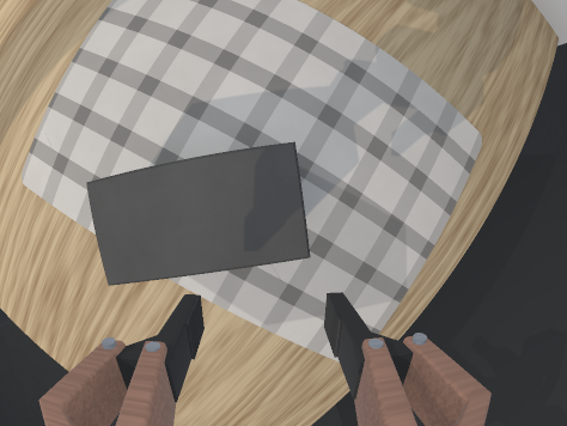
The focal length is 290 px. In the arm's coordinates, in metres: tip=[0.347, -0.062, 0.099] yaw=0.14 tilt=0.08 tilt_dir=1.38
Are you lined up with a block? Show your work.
Block: at (201, 215)
Where the gripper would land: (258, 246)
Offset right in the picture: about -0.030 m
Offset up in the picture: about 0.036 m
Picture right, in the arm's axes = (cos(yaw), sin(yaw)) = (cos(0.14), sin(0.14)) = (0.990, 0.140)
Picture up, in the arm's axes = (-sin(yaw), cos(yaw)) = (-0.140, 0.990)
Move = offset right * picture right + offset up * picture up = -0.030 * (0.990, 0.140) + 0.036 * (-0.140, 0.990) = (-0.035, 0.031) m
New position = tip + move = (0.347, -0.062) + (-0.035, 0.031) = (0.312, -0.031) m
Length of the move = sqrt((-0.035)^2 + 0.031^2) = 0.047 m
Lined up (within 0.02 m)? 0.047 >= 0.02, so no
